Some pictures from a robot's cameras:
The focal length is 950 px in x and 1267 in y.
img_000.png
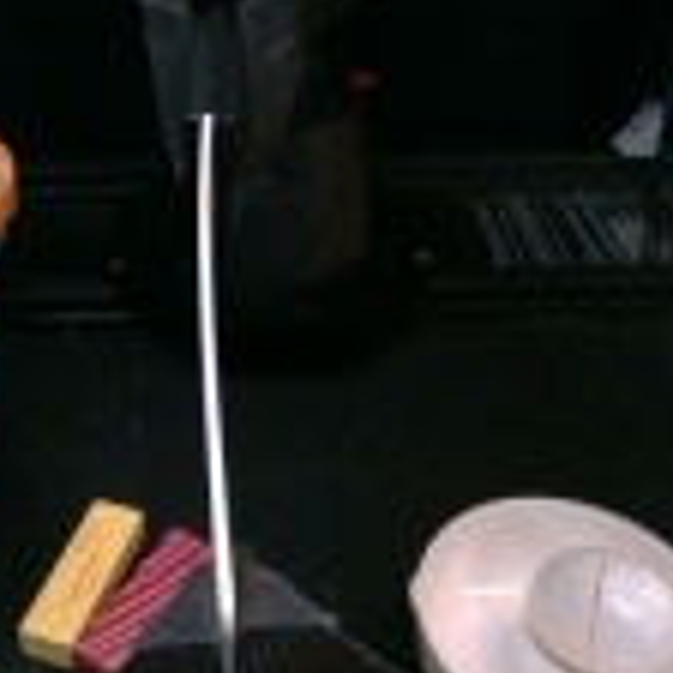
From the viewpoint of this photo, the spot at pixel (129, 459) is eighteen inches away.
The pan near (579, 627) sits fourteen inches from the camera.
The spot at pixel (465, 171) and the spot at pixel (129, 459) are thirteen inches apart.
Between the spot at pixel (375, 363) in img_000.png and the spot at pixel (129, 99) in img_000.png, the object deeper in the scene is the spot at pixel (129, 99) in img_000.png.
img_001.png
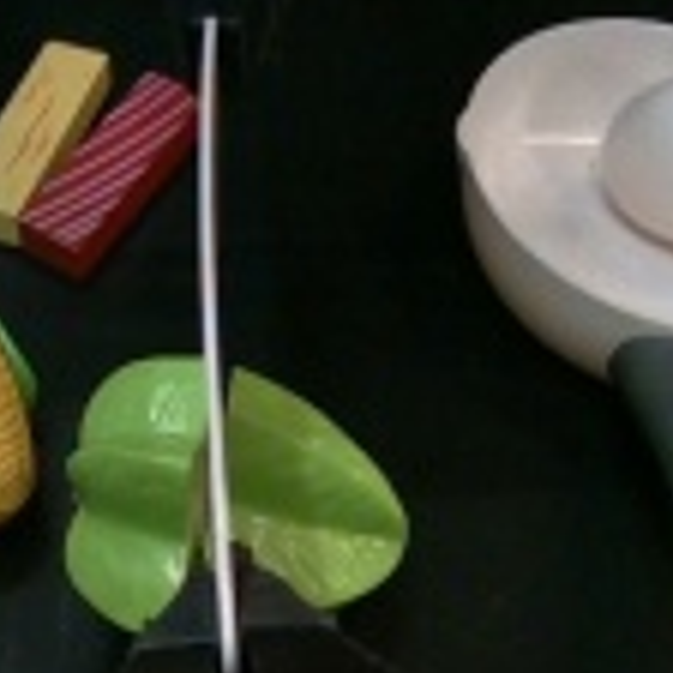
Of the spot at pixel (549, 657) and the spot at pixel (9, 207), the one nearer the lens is the spot at pixel (549, 657).
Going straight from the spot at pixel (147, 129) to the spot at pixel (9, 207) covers two inches.
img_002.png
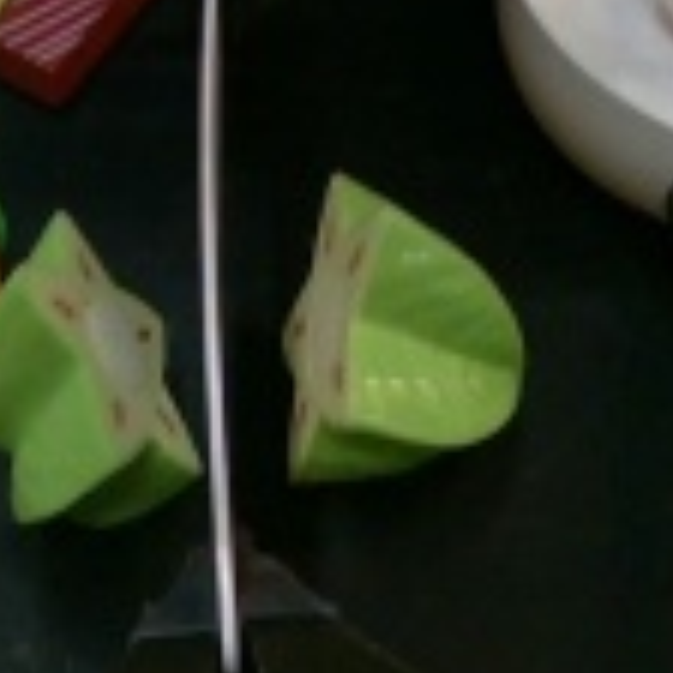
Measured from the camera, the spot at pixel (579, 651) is seven inches away.
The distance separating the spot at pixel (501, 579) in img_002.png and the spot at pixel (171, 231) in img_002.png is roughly four inches.
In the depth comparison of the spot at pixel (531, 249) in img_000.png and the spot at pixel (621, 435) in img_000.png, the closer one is the spot at pixel (621, 435) in img_000.png.
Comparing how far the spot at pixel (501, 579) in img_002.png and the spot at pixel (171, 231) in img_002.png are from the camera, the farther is the spot at pixel (171, 231) in img_002.png.
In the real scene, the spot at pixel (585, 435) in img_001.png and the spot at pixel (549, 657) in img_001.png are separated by two inches, point to point.
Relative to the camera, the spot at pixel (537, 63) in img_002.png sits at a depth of nine inches.
